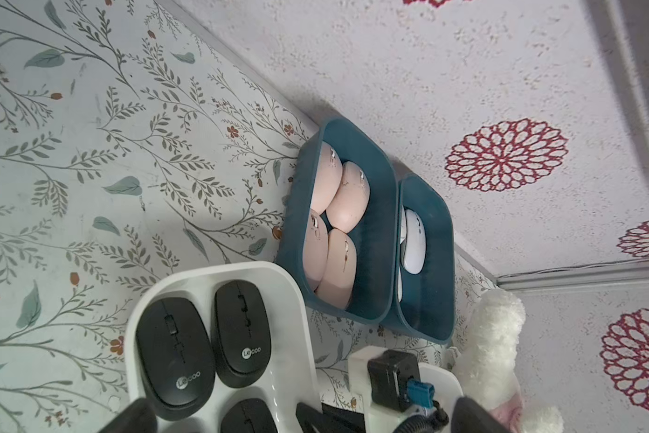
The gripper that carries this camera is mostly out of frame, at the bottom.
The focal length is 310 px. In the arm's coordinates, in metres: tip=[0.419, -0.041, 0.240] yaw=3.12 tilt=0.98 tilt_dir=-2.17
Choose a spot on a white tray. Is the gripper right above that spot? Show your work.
White tray: pixel (285, 387)
Spot straight below the gripper: (145, 367)
Offset right in the picture ~ 0.147 m
Offset up in the picture ~ -0.028 m
Picture right, in the arm's axes = (cos(yaw), sin(yaw)) = (cos(3.12), sin(3.12)) = (-1.000, 0.022)
Picture up, in the arm's axes = (-sin(yaw), cos(yaw)) = (-0.022, -1.000)
Move = offset right * picture right + offset up * picture up = 0.147 * (-1.000, 0.022) + (-0.028) * (-0.022, -1.000) = (-0.146, 0.031) m
Goal = tip + move = (0.419, -0.041) + (-0.146, 0.031) = (0.273, -0.010) m
Distance to move = sqrt((-0.146)**2 + 0.031**2) = 0.149 m
Lined up (within 0.02 m)? 0.149 >= 0.02, so no
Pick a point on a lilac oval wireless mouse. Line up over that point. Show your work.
Lilac oval wireless mouse: pixel (347, 208)
Spot straight below the gripper: (145, 367)
Offset right in the picture ~ 0.241 m
Offset up in the picture ~ 0.187 m
Picture right, in the arm's axes = (cos(yaw), sin(yaw)) = (cos(3.12), sin(3.12)) = (-1.000, 0.022)
Picture up, in the arm's axes = (-sin(yaw), cos(yaw)) = (-0.022, -1.000)
Move = offset right * picture right + offset up * picture up = 0.241 * (-1.000, 0.022) + 0.187 * (-0.022, -1.000) = (-0.245, -0.182) m
Goal = tip + move = (0.419, -0.041) + (-0.245, -0.182) = (0.174, -0.223) m
Distance to move = sqrt((-0.245)**2 + (-0.182)**2) = 0.305 m
Lined up already (within 0.02 m)? 0.305 >= 0.02, so no
